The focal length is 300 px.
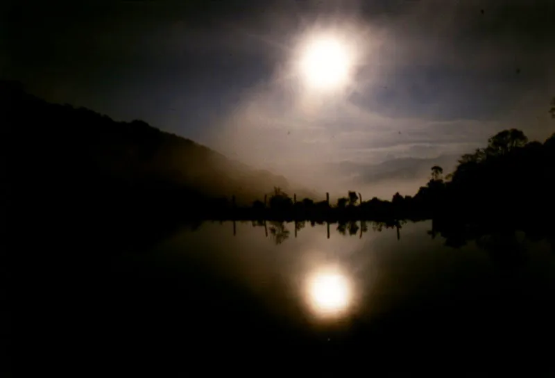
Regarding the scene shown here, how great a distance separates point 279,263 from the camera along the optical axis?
15.7 metres

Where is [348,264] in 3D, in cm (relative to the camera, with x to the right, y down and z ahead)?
(354, 375, 1513)

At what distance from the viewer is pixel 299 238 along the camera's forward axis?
83.9ft

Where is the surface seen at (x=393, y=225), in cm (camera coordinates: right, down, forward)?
(1361, 429, 3578)

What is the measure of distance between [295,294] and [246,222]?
113ft

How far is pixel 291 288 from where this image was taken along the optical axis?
11125mm

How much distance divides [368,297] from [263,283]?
13.1 ft

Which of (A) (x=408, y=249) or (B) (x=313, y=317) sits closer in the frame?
(B) (x=313, y=317)

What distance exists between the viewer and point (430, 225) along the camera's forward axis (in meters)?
34.6

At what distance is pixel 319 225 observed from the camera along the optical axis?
128 feet

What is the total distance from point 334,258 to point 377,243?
6.58m

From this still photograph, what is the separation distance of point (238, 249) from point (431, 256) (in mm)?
11324

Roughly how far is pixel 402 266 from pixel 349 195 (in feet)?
198

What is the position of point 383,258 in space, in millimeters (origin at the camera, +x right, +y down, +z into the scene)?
(5731, 3752, 16344)

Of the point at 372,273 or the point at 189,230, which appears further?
the point at 189,230

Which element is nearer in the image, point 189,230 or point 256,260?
point 256,260

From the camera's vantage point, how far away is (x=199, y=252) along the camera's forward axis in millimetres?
18484

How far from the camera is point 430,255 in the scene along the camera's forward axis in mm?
16797

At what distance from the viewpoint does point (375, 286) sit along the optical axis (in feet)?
36.8

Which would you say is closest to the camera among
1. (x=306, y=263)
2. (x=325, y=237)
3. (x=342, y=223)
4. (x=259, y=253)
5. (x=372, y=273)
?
(x=372, y=273)

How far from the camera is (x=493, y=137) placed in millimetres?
64938

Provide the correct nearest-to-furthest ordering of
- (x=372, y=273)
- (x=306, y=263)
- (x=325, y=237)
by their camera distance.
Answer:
(x=372, y=273), (x=306, y=263), (x=325, y=237)

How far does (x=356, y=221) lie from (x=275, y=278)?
33404 mm
